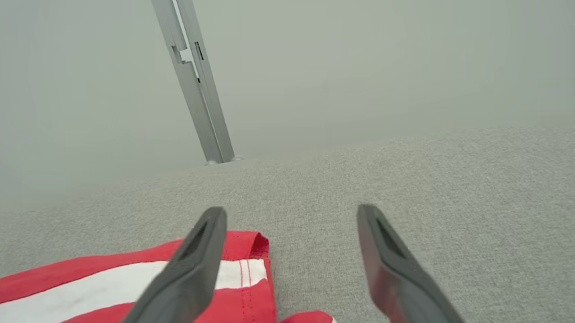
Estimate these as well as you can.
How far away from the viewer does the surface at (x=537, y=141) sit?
approx. 37.7 centimeters
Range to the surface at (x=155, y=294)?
approx. 7.1 centimeters
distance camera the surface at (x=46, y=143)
approx. 79.2 centimeters
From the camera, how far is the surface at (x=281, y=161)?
approx. 43.6 centimeters
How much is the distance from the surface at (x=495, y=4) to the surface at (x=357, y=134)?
approx. 34.7 centimeters
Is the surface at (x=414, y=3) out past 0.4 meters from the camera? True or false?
true
